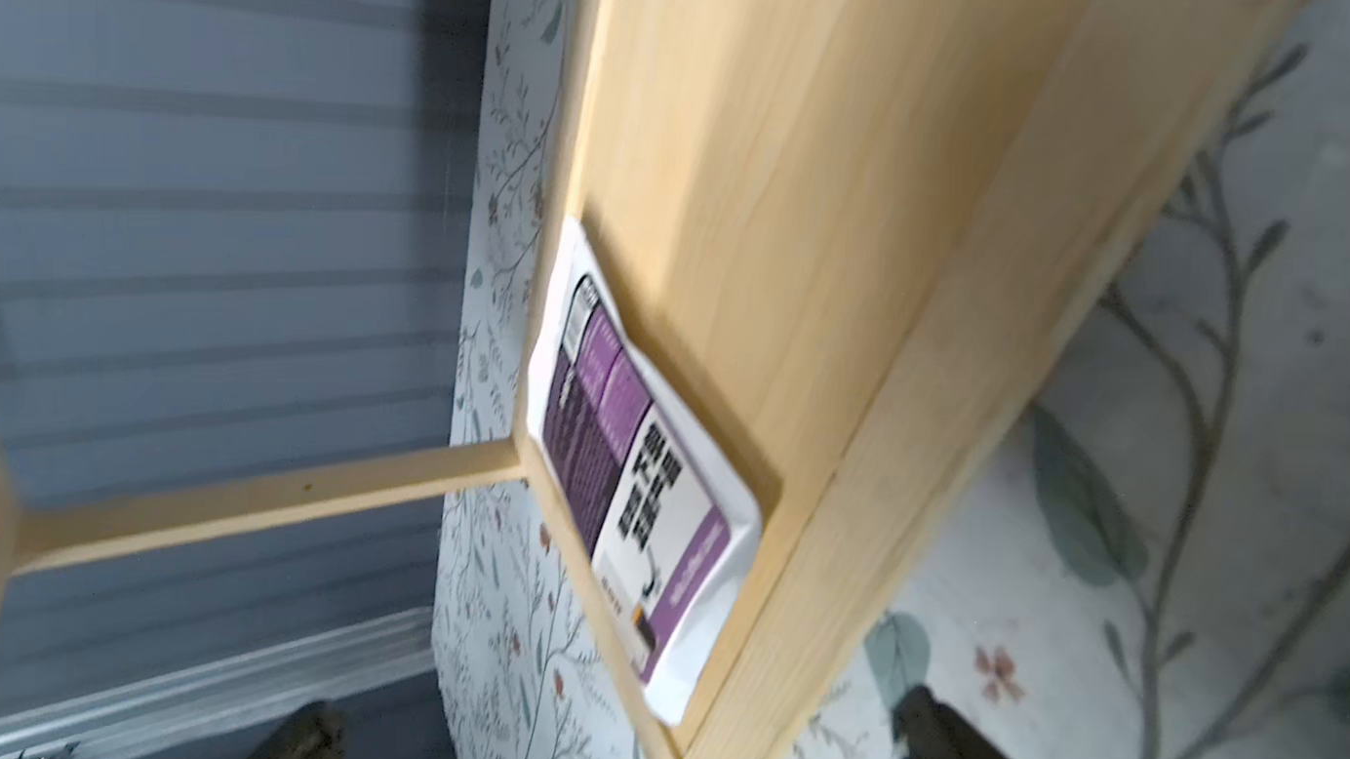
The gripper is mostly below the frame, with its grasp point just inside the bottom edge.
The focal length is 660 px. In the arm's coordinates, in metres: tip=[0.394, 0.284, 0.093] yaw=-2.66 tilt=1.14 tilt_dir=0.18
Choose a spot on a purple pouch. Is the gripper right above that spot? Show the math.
Purple pouch: at (636, 478)
Where the gripper would land: (1016, 599)
Error right in the image ≈ -0.099 m
Error up in the image ≈ -0.004 m
Image right, in the arm's axes = (cos(yaw), sin(yaw)) = (cos(-2.66), sin(-2.66)) = (-0.886, -0.463)
Image up, in the arm's axes = (-sin(yaw), cos(yaw)) = (0.463, -0.886)
Move = error right × image right + error up × image up = -0.099 × (-0.886, -0.463) + (-0.004) × (0.463, -0.886) = (0.086, 0.049) m
Goal = tip + move = (0.394, 0.284) + (0.086, 0.049) = (0.480, 0.333) m
Length of the move = √(0.086² + 0.049²) = 0.099 m
Lined up (within 0.02 m)? 0.099 ≥ 0.02, so no
